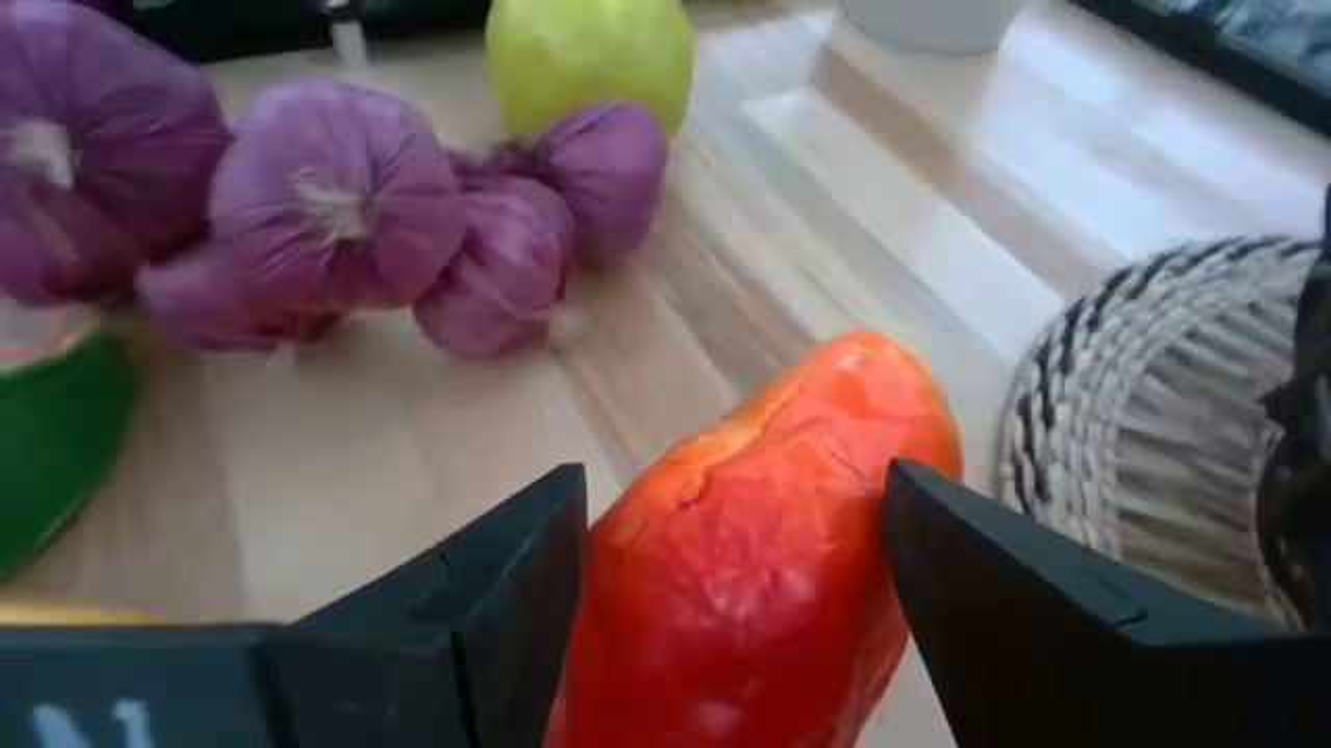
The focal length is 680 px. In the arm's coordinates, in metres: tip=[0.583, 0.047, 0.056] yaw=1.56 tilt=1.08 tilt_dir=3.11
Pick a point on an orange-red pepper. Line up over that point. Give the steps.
Orange-red pepper: at (753, 545)
Where the gripper would land: (736, 492)
Offset right in the picture ≈ 0.002 m
Offset up in the picture ≈ -0.011 m
Picture right, in the arm's axes = (cos(yaw), sin(yaw)) = (cos(1.56), sin(1.56)) = (0.011, 1.000)
Picture up, in the arm's axes = (-sin(yaw), cos(yaw)) = (-1.000, 0.011)
Move = offset right × picture right + offset up × picture up = 0.002 × (0.011, 1.000) + (-0.011) × (-1.000, 0.011) = (0.011, 0.002) m
Target = tip + move = (0.583, 0.047) + (0.011, 0.002) = (0.594, 0.049) m
Length of the move = √(0.011² + 0.002²) = 0.011 m
Lined up already (within 0.02 m)? 0.011 < 0.02, so yes
